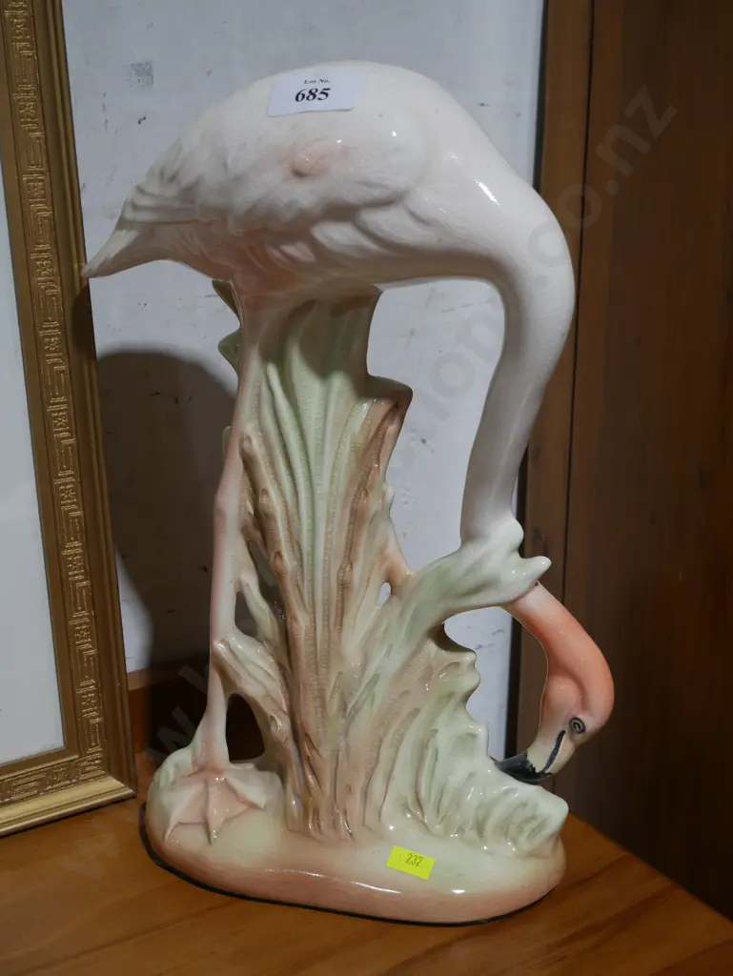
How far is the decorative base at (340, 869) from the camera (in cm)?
76.7
